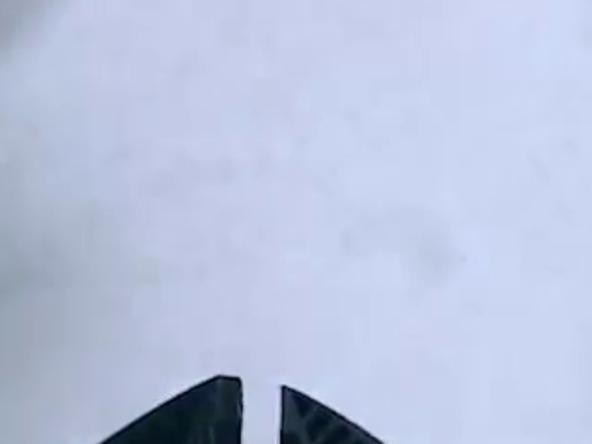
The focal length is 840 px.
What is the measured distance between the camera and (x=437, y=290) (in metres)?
0.246

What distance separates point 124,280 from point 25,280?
0.105 feet

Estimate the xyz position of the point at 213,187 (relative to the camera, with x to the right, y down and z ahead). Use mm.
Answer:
(-25, -10, 259)

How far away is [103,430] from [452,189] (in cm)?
12.9

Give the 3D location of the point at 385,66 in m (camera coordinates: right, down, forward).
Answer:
(0.027, -0.046, 0.256)

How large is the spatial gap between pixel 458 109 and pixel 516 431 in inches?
3.76

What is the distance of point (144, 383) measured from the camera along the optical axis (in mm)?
255

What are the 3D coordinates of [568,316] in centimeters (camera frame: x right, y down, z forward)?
(7.8, 2.7, 24.0)

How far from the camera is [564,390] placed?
23.7 cm

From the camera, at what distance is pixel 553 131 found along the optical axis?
0.247 metres

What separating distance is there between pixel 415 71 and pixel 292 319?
83 millimetres

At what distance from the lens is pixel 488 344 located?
0.242 metres

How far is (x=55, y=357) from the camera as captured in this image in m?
0.259

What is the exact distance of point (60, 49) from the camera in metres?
0.270

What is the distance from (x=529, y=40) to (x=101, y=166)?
0.440 feet

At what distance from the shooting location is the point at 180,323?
255 mm

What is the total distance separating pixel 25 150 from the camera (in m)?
0.268
